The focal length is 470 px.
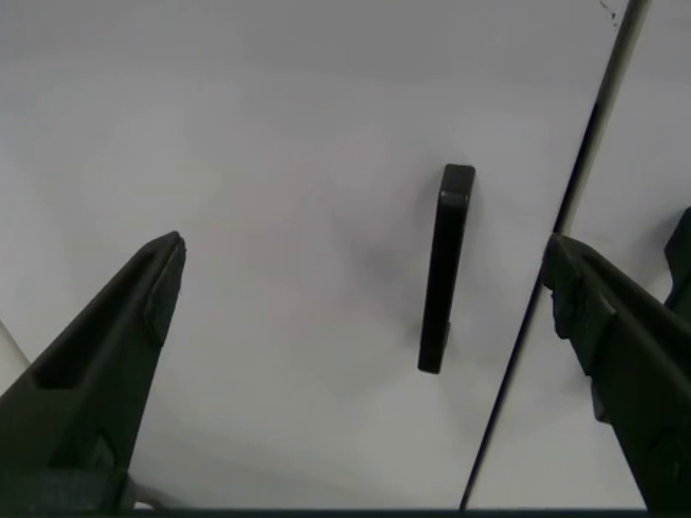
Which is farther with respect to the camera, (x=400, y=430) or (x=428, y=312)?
(x=400, y=430)

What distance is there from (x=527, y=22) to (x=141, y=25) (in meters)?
0.14

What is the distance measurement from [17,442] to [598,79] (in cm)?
17.5

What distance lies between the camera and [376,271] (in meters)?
0.23

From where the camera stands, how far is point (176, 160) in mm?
224

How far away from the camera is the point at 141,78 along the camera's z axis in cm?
20.0

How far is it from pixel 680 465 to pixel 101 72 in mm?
237

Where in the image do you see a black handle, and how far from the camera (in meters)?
[449, 266], 0.182 meters

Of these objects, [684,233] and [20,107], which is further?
[20,107]

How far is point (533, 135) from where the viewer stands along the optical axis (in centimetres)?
16.8

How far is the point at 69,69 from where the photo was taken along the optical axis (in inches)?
8.18

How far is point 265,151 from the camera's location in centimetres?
20.6

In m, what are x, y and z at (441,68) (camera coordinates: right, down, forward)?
(0.033, -0.066, 0.163)

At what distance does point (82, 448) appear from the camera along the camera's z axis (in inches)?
2.75

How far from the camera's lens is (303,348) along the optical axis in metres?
0.29

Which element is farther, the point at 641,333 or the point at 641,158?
the point at 641,158

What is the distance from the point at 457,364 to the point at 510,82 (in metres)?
0.15

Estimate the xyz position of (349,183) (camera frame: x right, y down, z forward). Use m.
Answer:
(0.001, -0.033, 0.204)
